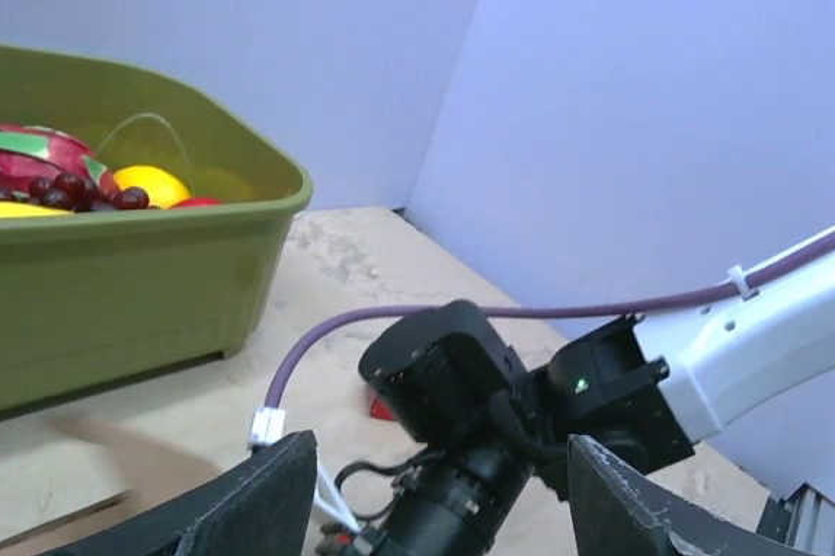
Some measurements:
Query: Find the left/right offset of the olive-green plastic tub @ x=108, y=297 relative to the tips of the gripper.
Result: 22.7 centimetres to the left
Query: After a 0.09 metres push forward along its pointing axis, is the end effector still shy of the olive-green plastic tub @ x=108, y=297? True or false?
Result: true
